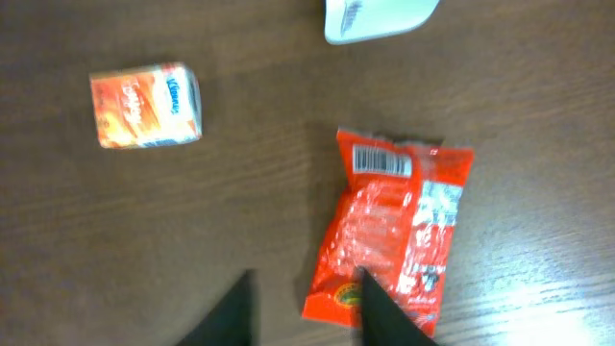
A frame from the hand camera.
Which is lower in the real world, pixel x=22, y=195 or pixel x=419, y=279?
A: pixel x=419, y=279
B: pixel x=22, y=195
B
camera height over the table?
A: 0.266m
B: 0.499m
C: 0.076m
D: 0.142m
A
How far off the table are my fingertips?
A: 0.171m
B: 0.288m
A
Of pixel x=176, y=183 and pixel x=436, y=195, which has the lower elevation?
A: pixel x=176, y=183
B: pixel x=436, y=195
A
